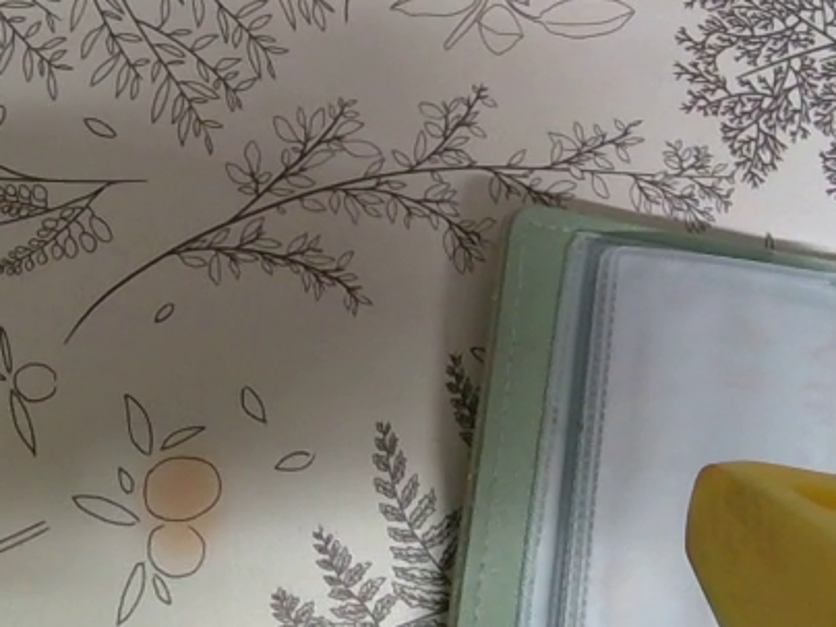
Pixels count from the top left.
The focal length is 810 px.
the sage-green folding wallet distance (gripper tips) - 74 millimetres.
